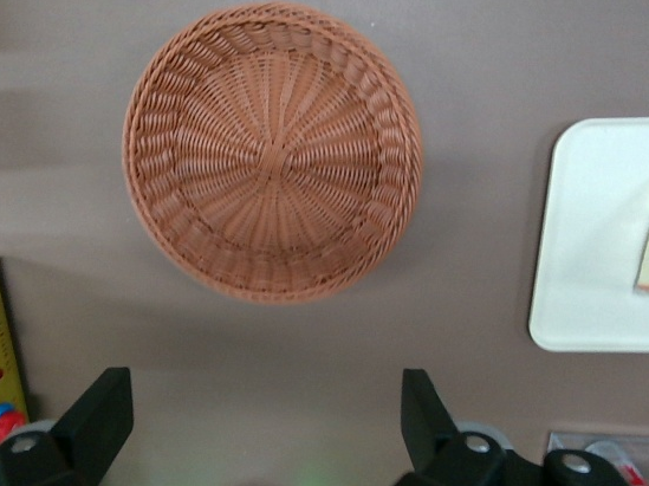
the reddish-brown woven basket width (real) - 29 cm
depth of the reddish-brown woven basket - 48 cm
